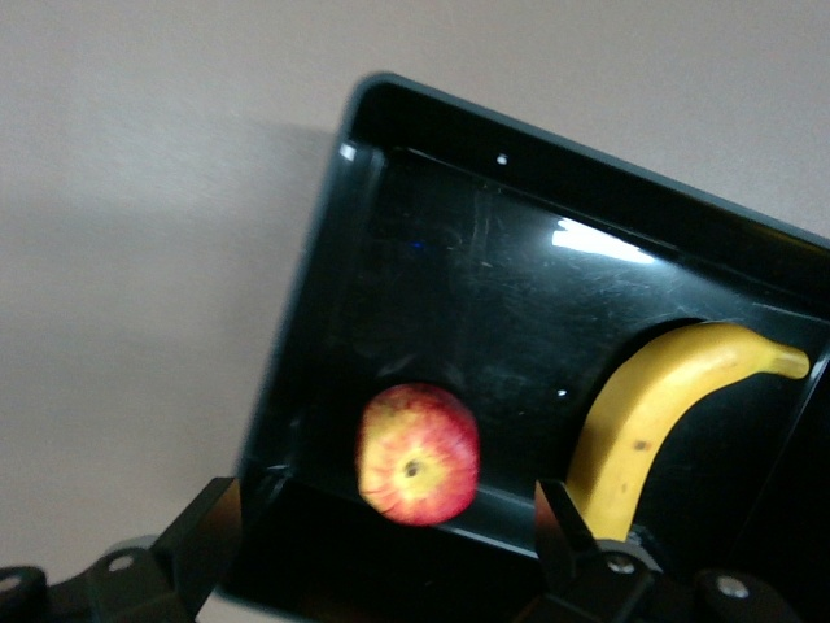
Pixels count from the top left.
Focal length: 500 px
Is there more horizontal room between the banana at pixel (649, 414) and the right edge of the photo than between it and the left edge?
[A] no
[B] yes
[A]

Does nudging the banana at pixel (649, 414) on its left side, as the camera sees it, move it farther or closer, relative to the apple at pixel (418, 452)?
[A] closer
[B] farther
[B]

